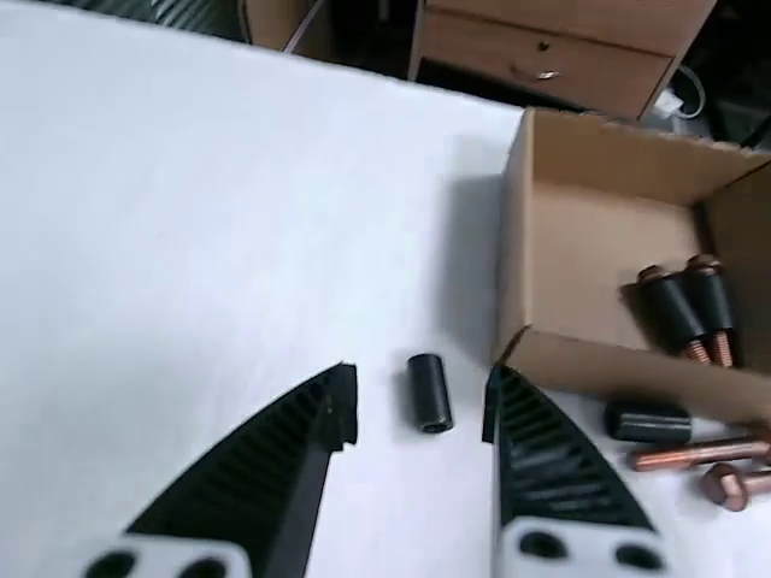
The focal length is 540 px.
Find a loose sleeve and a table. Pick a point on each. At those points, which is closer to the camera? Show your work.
Loose sleeve: at (428, 393), depth ~ 24.9 cm
Table: at (182, 181), depth ~ 33.3 cm
Compare the depths: 24.9 < 33.3
Closer to the camera: loose sleeve
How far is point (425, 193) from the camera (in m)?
0.35
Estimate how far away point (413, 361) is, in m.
0.26
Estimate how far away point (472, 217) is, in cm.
34.1
